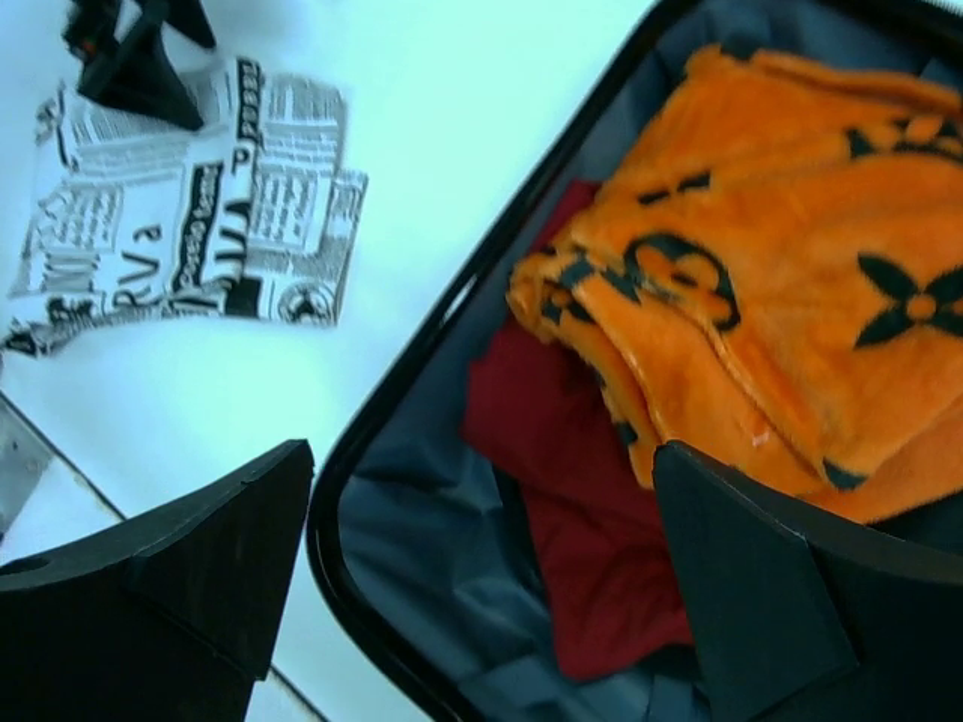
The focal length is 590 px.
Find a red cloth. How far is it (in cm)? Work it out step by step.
Location: (586, 527)
Edge pixels: (501, 328), (638, 658)
Size in the image = √((638 − 501)² + (658 − 328)²) = 357 px
Physical size ≈ 18.5 cm
Depth = focal length × physical size ÷ size in the image = 590 × 18.5 ÷ 357 = 30.6 cm
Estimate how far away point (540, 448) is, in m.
0.33
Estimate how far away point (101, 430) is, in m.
0.52
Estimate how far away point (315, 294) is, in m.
0.47
